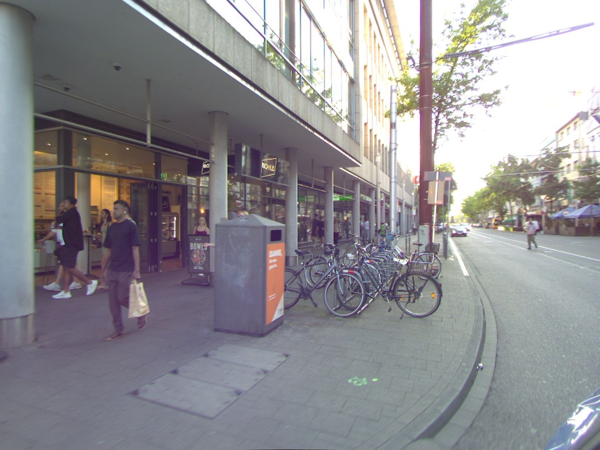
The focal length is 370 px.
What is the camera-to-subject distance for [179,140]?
37.1 ft

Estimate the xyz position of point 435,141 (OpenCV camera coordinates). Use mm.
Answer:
(6263, -3683, 17297)

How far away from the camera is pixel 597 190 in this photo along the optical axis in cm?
3878

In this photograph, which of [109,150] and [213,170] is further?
[109,150]

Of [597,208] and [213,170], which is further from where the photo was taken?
[597,208]

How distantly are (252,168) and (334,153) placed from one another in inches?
204

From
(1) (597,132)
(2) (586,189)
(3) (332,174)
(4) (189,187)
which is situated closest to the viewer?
(4) (189,187)

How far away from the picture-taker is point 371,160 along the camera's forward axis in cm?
2375

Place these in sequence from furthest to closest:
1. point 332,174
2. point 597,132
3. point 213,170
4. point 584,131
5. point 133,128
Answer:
point 584,131, point 597,132, point 332,174, point 133,128, point 213,170

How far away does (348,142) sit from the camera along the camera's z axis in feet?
45.0

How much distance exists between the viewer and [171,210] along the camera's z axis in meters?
17.5

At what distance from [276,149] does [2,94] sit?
29.8 feet

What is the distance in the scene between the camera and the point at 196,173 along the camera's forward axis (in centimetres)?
1105

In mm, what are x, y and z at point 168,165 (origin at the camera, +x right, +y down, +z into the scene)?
(-5720, -2503, 16041)

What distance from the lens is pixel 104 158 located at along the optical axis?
12276 millimetres

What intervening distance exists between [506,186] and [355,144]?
217 feet

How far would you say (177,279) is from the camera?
917 centimetres

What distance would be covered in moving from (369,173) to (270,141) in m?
12.5

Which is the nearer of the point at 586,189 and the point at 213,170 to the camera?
the point at 213,170

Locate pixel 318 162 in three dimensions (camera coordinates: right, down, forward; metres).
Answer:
(0.78, -2.55, 15.75)

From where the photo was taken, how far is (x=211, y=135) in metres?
8.23

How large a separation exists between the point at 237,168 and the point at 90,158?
6.21 meters

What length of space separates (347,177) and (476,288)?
13.4 meters
